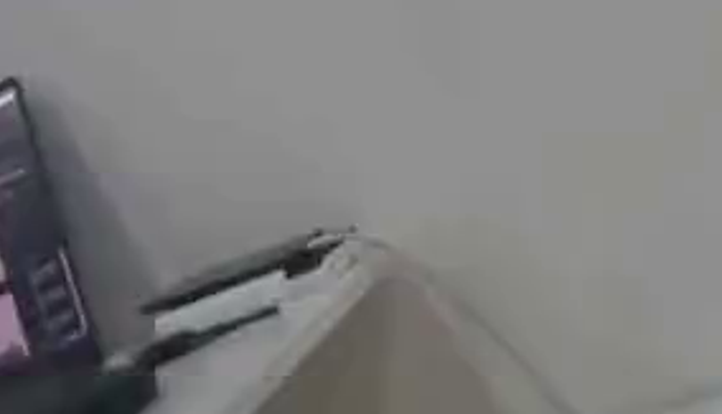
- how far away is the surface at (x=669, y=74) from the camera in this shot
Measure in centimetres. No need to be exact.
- 59 cm
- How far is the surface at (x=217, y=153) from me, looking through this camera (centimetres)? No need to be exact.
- 76 cm
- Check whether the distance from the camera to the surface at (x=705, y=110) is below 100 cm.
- yes
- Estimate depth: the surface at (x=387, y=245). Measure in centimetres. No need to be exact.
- 72 cm
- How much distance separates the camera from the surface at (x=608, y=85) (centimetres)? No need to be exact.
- 61 cm
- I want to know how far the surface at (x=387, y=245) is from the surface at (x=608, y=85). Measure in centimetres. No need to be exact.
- 23 cm
